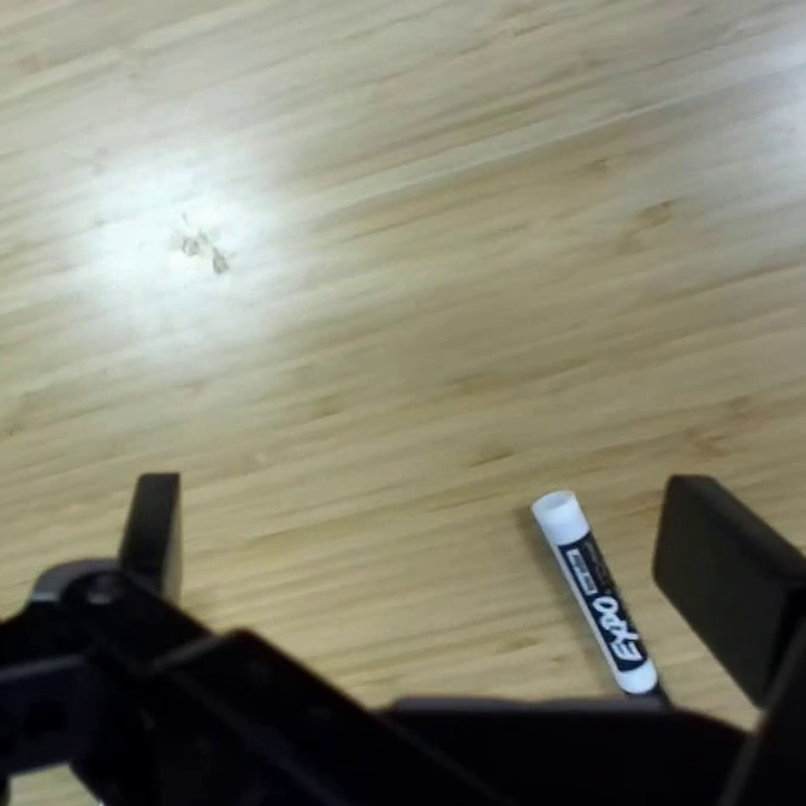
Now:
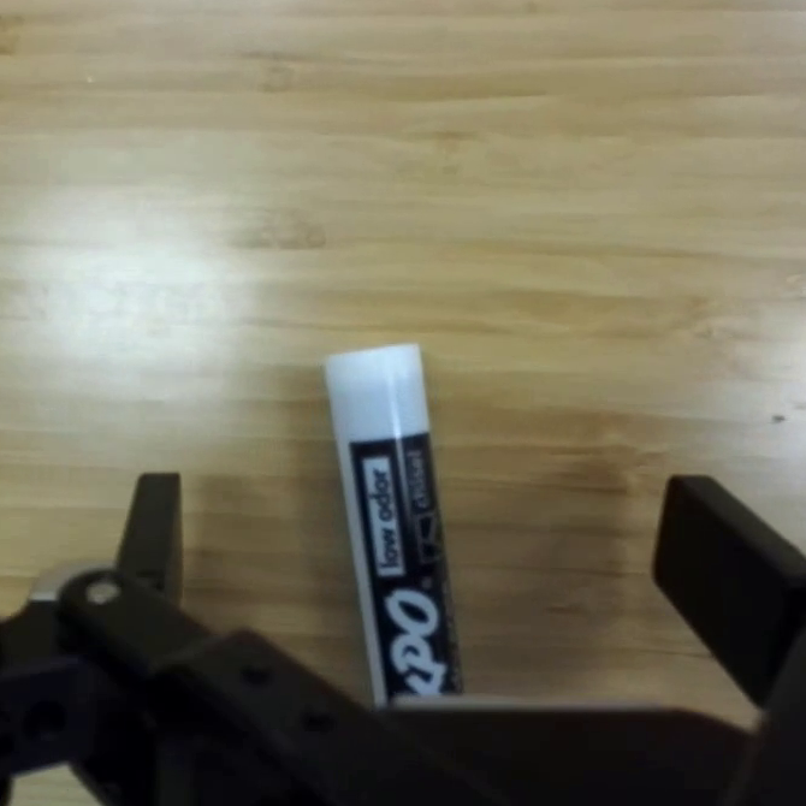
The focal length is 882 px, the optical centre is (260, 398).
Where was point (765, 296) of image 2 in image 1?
[711, 414]
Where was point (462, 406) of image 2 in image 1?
[587, 499]
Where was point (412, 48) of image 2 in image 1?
[519, 355]
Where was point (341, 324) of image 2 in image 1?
[522, 481]
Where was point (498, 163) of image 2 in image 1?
[573, 392]
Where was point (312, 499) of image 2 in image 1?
[531, 557]
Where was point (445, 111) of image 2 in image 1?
[543, 377]
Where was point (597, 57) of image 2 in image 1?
[605, 334]
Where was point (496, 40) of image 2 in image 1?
[557, 340]
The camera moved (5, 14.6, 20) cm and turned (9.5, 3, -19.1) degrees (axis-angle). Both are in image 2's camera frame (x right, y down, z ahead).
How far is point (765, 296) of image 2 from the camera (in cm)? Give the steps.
In image 1: (711, 414)
Lens distortion: small
Without the rotation = (711, 414) rotated by (-9.5, -3, 19.1) degrees = (613, 699)
Parallax in y = 699 − 296 = 403 px
Pixels from centre = 699 − 398 = 301 px
Depth = (focal length × move down − pixels from centre × move ahead) / parallax = (882 × 14.6 − 301 × 20) / 403 = (12877.2 − 6020) / 403 = 6857.2 / 403 = 17.0 cm
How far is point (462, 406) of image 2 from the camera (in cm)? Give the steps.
In image 1: (587, 499)
Lens distortion: small
Without the rotation = (587, 499) rotated by (-9.5, -3, 19.1) degrees = (472, 744)
Parallax in y = 744 − 406 = 338 px
Pixels from centre = 744 − 398 = 346 px
Depth = (focal length × move down − pixels from centre × move ahead) / parallax = (882 × 14.6 − 346 × 20) / 338 = (12877.2 − 6920) / 338 = 5957.2 / 338 = 17.6 cm
